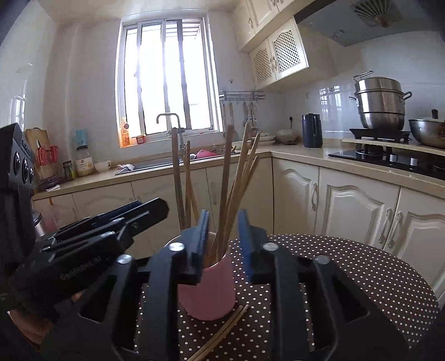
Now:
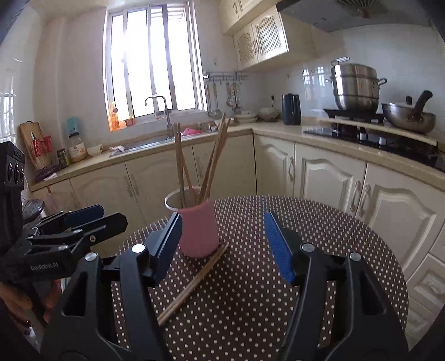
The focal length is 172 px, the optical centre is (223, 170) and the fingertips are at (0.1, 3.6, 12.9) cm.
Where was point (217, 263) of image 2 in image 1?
[231, 331]
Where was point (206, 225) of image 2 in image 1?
[222, 283]
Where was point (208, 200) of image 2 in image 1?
[225, 254]
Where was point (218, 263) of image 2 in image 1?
[233, 330]
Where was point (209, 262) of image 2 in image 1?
[222, 329]
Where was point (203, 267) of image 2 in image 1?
[213, 336]
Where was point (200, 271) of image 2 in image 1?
[208, 340]
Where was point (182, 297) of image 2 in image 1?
out of view
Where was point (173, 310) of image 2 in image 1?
out of view
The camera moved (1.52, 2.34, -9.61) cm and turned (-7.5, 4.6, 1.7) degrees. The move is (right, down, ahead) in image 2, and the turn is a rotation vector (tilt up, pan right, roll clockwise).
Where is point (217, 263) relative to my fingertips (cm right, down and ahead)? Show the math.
Same point in image 1: (231, 331)
Lens distortion: too large to triangulate
Depth by eye ≈ 27.4 cm
Right of the camera ≈ -1.2 cm
Down from the camera ≈ 16.6 cm
From the fingertips = (right, down, depth) - fingertips = (-1.2, 16.6, 27.4) - (0.1, 3.6, 12.9) = (-1.3, 13.0, 14.5) cm
Would the fingertips close on that exact spot? no
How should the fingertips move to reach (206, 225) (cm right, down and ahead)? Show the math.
Same point in image 1: (222, 283)
Lens distortion: too large to triangulate
Depth by eye ≈ 27.2 cm
Right of the camera ≈ -2.8 cm
Down from the camera ≈ 9.0 cm
From the fingertips = (right, down, depth) - fingertips = (-2.8, 9.0, 27.2) - (0.1, 3.6, 12.9) = (-2.9, 5.4, 14.3) cm
Would the fingertips close on that exact spot? no
